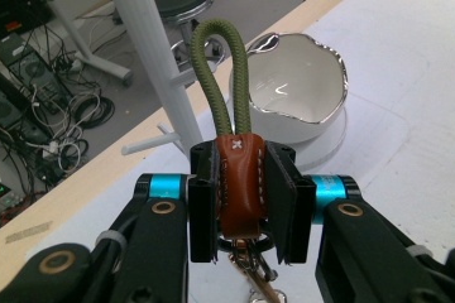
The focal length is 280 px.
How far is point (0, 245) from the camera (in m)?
0.379
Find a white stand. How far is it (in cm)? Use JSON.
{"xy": [86, 57], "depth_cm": 166.2}
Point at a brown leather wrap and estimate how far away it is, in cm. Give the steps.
Location: (242, 211)
Edges: (239, 136), (243, 238)
Span in pixels = √((243 − 239)² + (238 − 136)²) = 102 px
Actual span ≈ 3.5 cm
Depth = focal length × actual span ÷ span in pixels = 280 × 3.5 ÷ 102 = 9.6 cm
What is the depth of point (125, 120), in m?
1.401
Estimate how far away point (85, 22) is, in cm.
212.2
